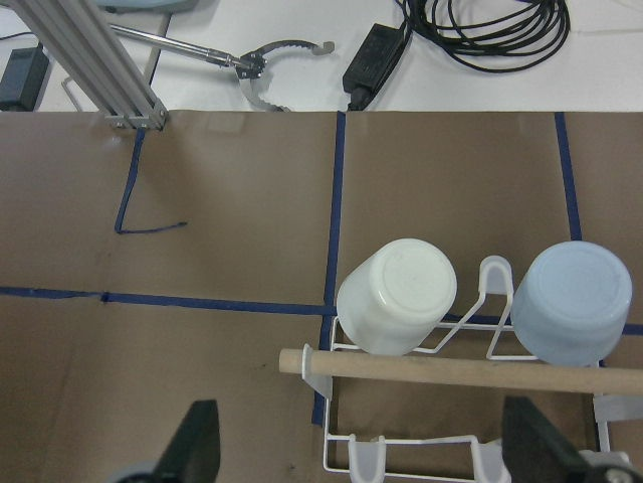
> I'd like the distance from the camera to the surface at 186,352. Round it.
That's 46 centimeters.
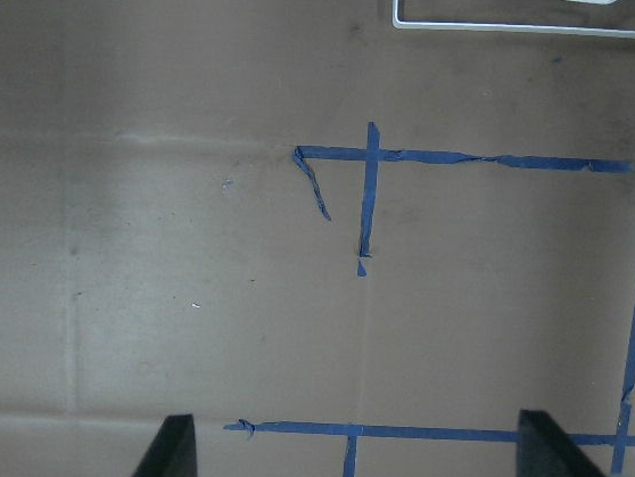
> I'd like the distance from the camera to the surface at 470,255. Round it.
That's 45 centimeters.
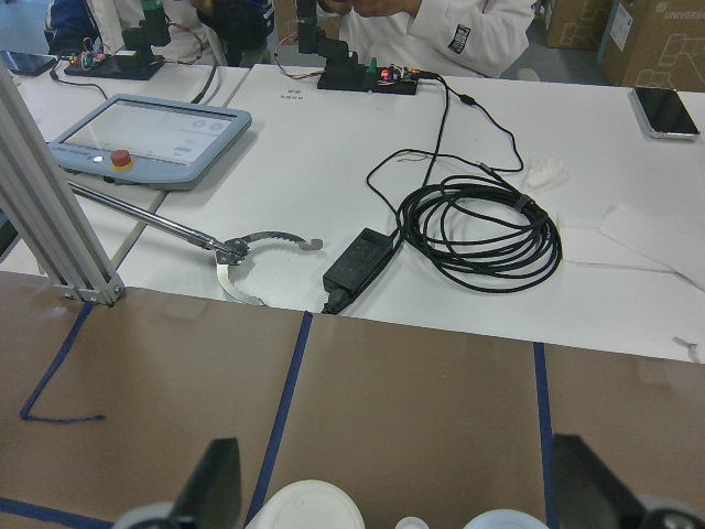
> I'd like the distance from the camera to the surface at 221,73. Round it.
That's 109 centimeters.
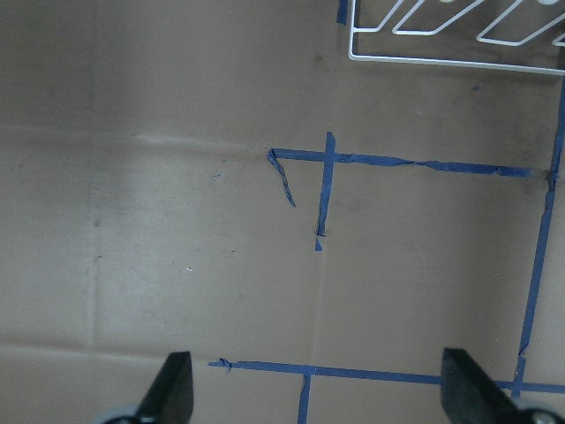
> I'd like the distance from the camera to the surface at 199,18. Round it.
That's 42 centimeters.
